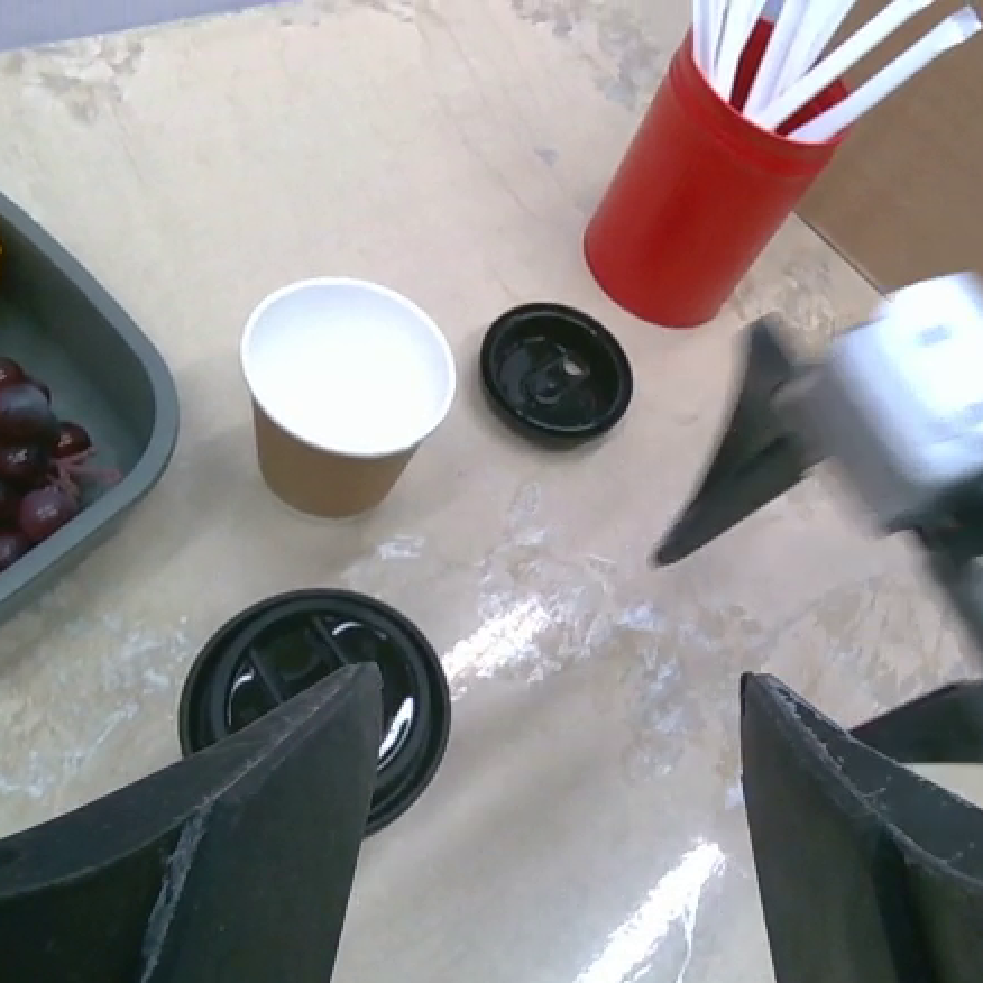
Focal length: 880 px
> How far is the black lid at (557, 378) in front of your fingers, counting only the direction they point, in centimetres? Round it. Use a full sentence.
Counting only the direction the gripper points, the black lid at (557, 378) is ahead of the jaw tips by 33 cm.
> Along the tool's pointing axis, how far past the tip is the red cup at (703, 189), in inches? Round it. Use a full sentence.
The approach depth from the fingertips to the red cup at (703, 189) is about 15 in.
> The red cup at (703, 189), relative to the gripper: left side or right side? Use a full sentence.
The side of the gripper that the red cup at (703, 189) is on is the right.
